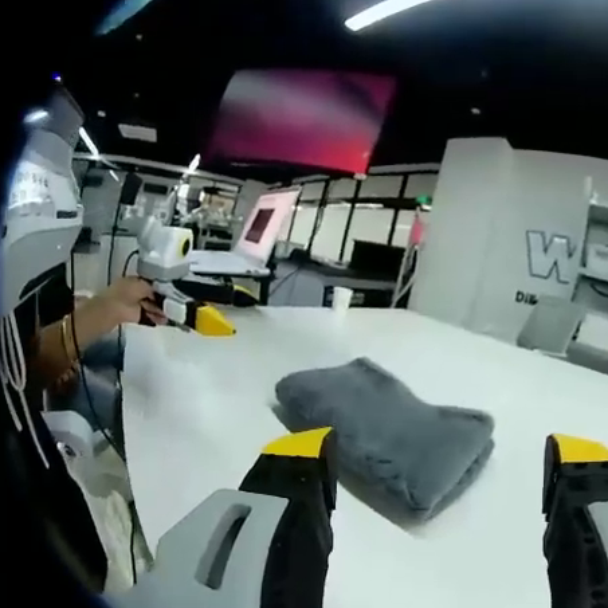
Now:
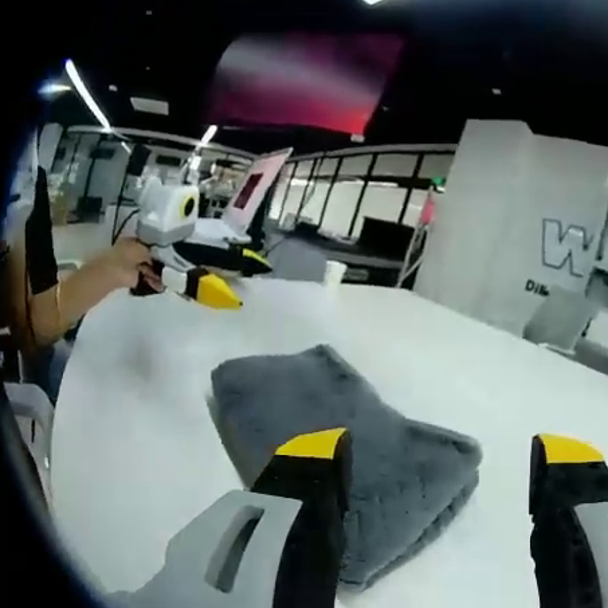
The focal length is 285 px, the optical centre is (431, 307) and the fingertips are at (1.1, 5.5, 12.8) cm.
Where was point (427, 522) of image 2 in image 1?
[460, 473]
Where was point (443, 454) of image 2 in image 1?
[465, 424]
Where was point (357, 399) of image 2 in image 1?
[394, 395]
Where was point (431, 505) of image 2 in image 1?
[460, 462]
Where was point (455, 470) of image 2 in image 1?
[476, 435]
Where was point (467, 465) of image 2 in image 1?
[484, 430]
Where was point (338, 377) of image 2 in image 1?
[378, 381]
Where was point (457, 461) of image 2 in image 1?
[477, 428]
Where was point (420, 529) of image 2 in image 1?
[456, 478]
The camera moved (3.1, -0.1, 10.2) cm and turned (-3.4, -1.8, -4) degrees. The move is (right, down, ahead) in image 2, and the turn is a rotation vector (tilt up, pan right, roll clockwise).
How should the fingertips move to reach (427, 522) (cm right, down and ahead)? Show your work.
Same point in image 1: (460, 473)
Lens distortion: too large to triangulate
Depth by eye ≈ 15.7 cm
Right of the camera ≈ -0.3 cm
Down from the camera ≈ 15.0 cm
From the fingertips = (right, down, depth) - fingertips = (-0.3, 15.0, 15.7) - (1.1, 5.5, 12.8) = (-1.4, 9.5, 2.9) cm
Would the fingertips close on that exact spot? no
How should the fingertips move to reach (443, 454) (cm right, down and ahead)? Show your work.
Same point in image 1: (465, 424)
Lens distortion: too large to triangulate
Depth by eye ≈ 21.9 cm
Right of the camera ≈ 1.0 cm
Down from the camera ≈ 12.4 cm
From the fingertips = (right, down, depth) - fingertips = (1.0, 12.4, 21.9) - (1.1, 5.5, 12.8) = (-0.1, 6.9, 9.1) cm
Would the fingertips close on that exact spot? no
